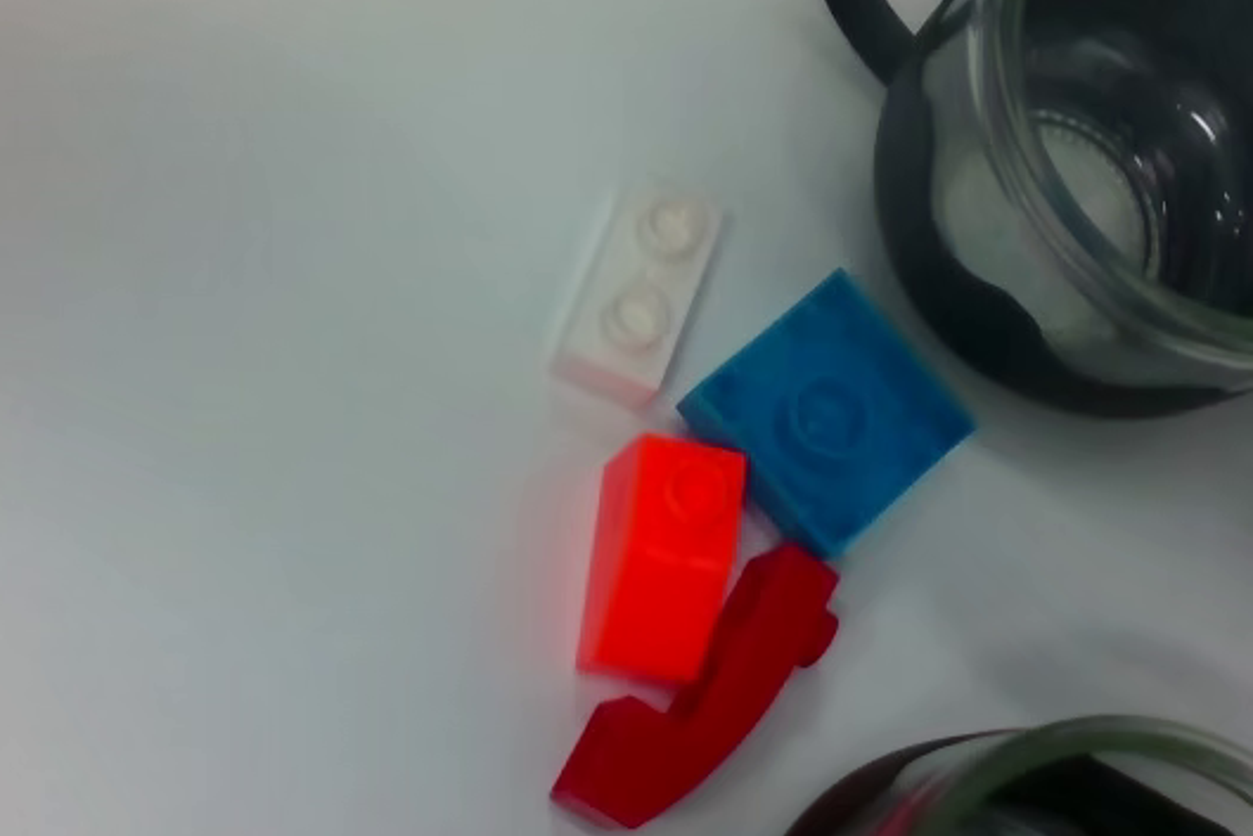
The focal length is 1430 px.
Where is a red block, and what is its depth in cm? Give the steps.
Position in the image: (671, 496)
Edges: (642, 678), (680, 442)
Apparent size = sqrt((680 - 642)^2 + (678 - 442)^2) = 239 px
Physical size: about 3.3 cm
Depth = focal length * physical size / apparent size = 1430 * 3.3 / 239 = 19.7 cm
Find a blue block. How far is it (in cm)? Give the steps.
Position in the image: (839, 415)
Edges: (758, 339), (896, 495)
Apparent size = sqrt((896 - 758)^2 + (495 - 339)^2) = 208 px
Physical size: about 3.0 cm
Depth = focal length * physical size / apparent size = 1430 * 3.0 / 208 = 20.6 cm
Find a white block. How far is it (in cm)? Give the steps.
Position in the image: (633, 301)
Edges: (588, 272), (687, 310)
Apparent size = sqrt((687 - 588)^2 + (310 - 272)^2) = 106 px
Physical size: about 1.6 cm
Depth = focal length * physical size / apparent size = 1430 * 1.6 / 106 = 21.6 cm
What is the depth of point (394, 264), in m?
0.216
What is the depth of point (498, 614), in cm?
20.7
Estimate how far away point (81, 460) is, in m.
0.199
